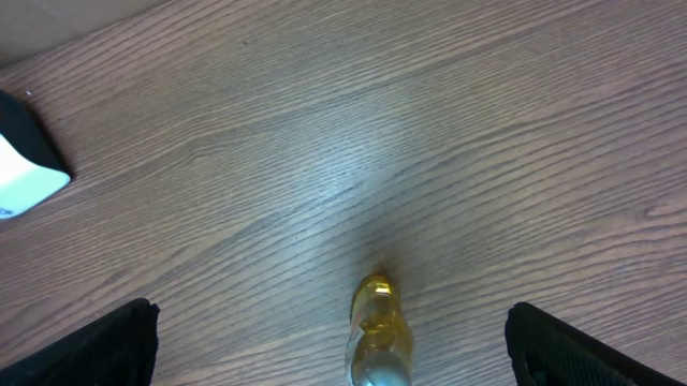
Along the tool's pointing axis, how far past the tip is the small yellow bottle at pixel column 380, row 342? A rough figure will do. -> 3in.
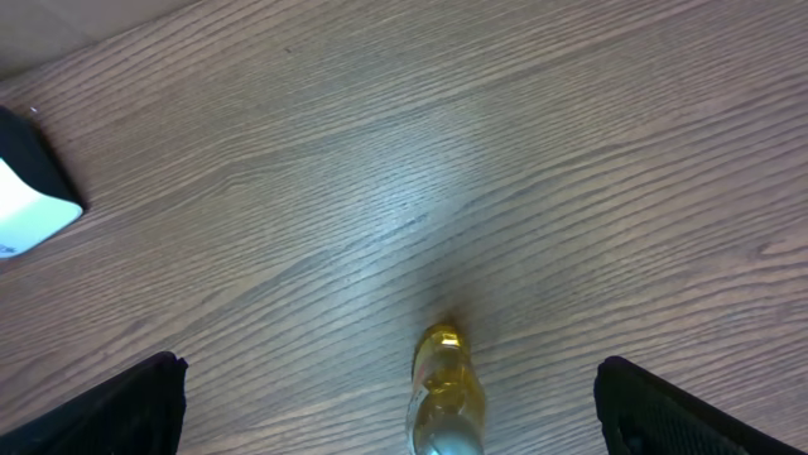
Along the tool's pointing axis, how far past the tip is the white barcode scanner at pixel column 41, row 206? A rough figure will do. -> 9in.
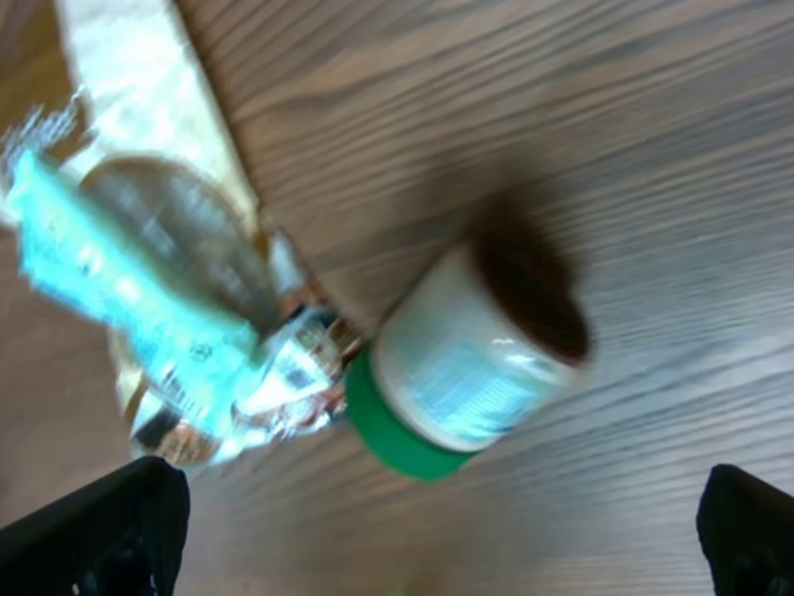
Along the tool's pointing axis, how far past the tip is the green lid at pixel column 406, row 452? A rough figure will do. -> 3in.
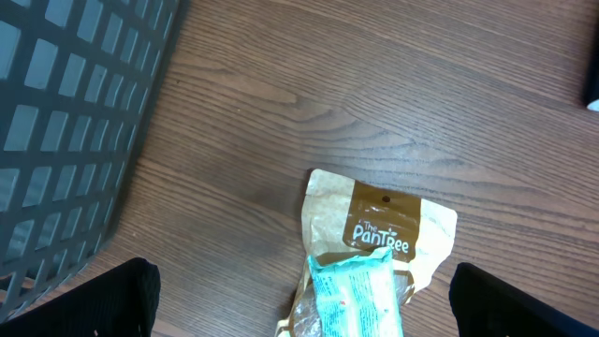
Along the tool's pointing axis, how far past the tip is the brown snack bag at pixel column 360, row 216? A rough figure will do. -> 7in.
